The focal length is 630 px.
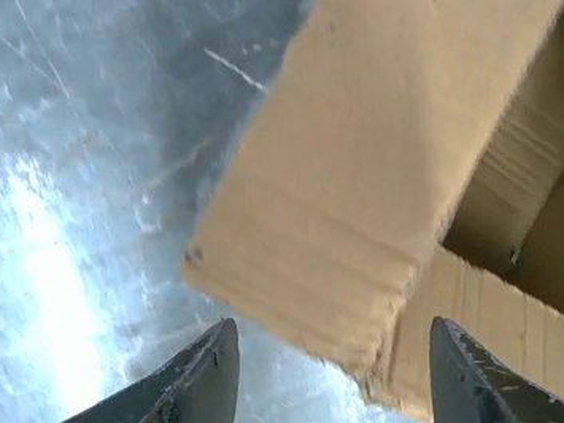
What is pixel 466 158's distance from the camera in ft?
0.652

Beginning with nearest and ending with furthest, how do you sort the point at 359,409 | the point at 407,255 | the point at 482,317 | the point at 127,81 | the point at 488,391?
1. the point at 488,391
2. the point at 407,255
3. the point at 482,317
4. the point at 127,81
5. the point at 359,409

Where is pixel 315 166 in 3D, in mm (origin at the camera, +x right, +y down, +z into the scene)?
(11, -15, 207)

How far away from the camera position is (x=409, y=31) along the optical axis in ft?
0.672

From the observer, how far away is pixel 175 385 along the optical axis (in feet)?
0.335

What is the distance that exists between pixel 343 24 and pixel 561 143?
25.5 cm

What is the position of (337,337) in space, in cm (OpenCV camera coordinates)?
(1.8, 4.1, 20.2)

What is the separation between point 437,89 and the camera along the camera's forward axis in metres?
0.202

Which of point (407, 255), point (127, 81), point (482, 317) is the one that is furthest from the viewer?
point (127, 81)

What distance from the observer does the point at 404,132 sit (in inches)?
7.97

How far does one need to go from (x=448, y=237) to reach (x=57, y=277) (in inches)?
9.11

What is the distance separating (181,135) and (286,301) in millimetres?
169

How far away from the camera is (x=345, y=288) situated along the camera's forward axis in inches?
7.96

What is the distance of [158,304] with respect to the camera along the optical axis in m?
0.359

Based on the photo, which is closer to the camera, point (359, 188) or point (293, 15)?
point (359, 188)

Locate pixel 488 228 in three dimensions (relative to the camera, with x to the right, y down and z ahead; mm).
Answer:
(135, 11, 396)

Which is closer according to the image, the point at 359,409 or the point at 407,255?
the point at 407,255

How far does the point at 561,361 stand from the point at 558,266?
0.118 metres

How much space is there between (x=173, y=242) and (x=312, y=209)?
0.167 meters

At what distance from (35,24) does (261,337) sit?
8.12 inches

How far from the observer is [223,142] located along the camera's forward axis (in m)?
0.355

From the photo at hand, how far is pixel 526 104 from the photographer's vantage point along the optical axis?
392mm

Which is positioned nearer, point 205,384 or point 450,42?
point 205,384
